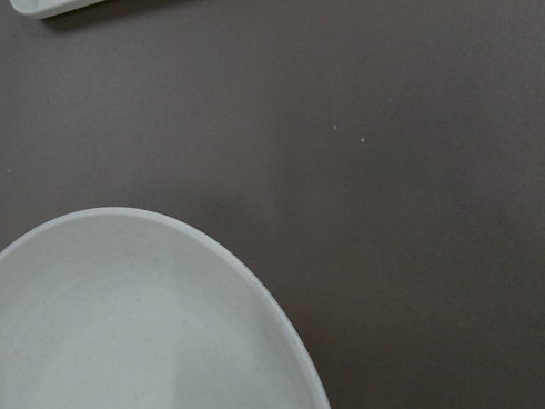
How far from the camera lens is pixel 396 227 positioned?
201mm

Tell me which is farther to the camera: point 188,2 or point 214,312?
point 188,2

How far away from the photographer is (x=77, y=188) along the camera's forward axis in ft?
0.953

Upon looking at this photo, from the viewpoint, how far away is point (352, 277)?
0.205 metres

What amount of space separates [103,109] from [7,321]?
0.129 metres

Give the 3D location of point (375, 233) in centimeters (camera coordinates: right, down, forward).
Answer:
(4.2, 1.2, 20.5)

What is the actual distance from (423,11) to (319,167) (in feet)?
0.262

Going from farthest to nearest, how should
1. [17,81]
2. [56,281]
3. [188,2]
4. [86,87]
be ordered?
[17,81]
[86,87]
[188,2]
[56,281]

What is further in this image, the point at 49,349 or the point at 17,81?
the point at 17,81

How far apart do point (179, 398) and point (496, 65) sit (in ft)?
0.588

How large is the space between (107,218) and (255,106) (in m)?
0.091

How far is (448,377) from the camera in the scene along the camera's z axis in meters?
0.178

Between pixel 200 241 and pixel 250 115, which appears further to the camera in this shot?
pixel 250 115

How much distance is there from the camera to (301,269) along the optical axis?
216 mm

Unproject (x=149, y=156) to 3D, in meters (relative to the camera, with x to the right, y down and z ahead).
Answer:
(-0.064, -0.025, 0.272)

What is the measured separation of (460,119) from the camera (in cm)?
20.1

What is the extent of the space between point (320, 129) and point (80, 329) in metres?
0.133

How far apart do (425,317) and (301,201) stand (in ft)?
0.236

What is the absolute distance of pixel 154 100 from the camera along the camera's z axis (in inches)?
11.04

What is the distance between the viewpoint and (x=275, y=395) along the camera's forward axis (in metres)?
0.180

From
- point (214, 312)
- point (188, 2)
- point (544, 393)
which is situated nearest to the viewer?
point (544, 393)

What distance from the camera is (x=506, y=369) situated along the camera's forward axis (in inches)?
6.72

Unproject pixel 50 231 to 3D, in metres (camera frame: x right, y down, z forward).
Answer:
(-0.087, 0.011, 0.205)
